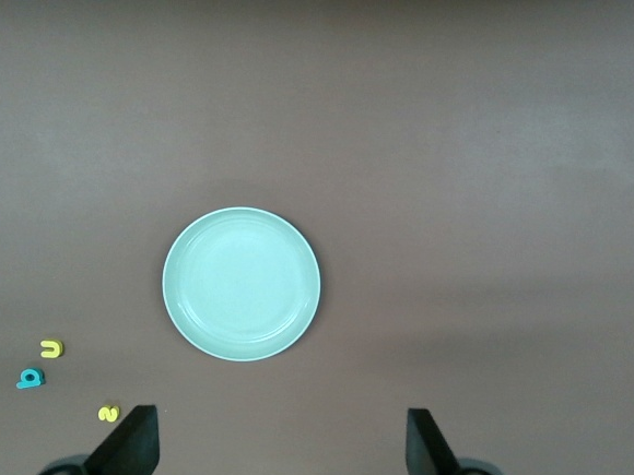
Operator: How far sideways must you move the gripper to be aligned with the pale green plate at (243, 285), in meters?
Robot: 0.078 meters to the left, approximately.
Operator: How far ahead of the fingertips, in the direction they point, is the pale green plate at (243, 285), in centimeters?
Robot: 39.3 centimeters or so.
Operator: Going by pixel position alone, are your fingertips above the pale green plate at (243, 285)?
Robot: No.
